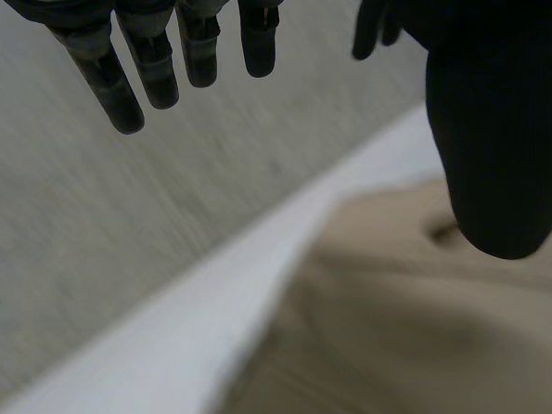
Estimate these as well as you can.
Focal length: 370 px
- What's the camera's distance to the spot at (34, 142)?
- 21.3 inches
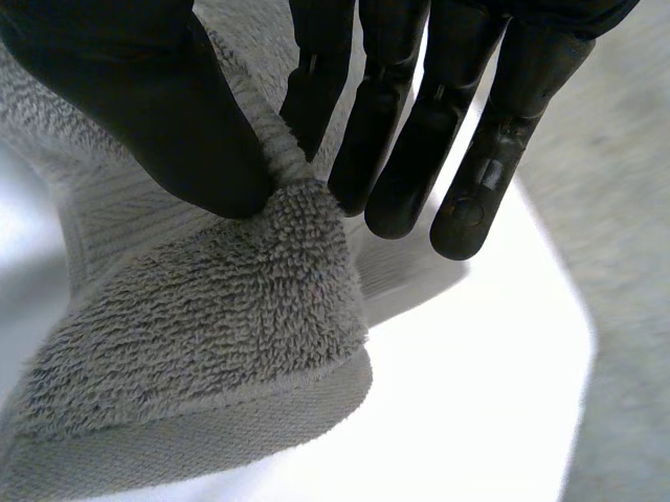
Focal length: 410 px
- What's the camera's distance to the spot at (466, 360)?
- 12.3 inches
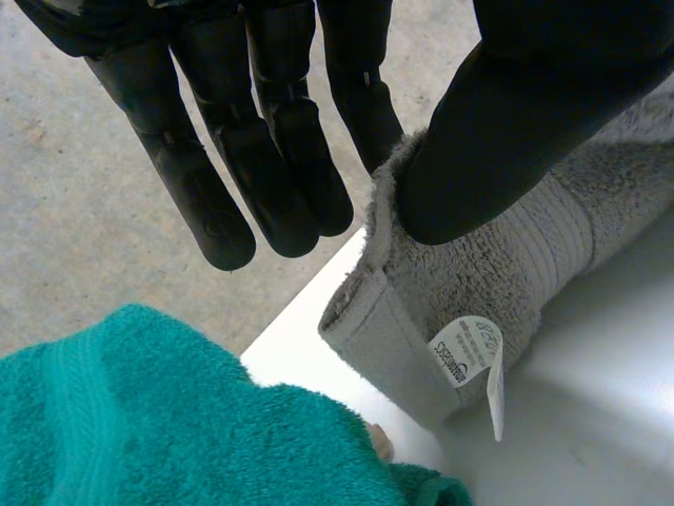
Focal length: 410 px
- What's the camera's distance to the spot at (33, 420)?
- 8.1 inches
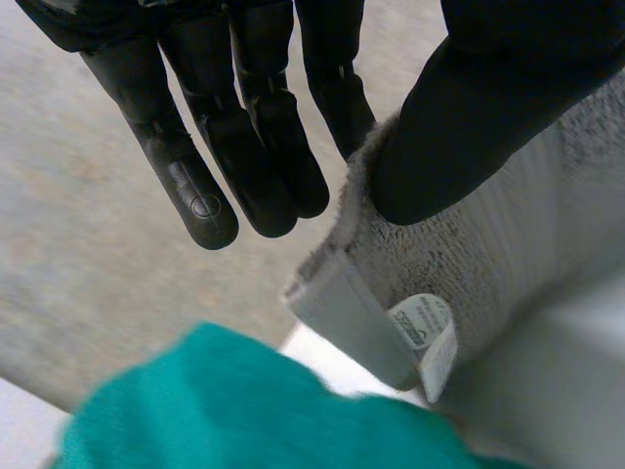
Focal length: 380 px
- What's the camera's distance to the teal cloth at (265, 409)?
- 7.3 inches
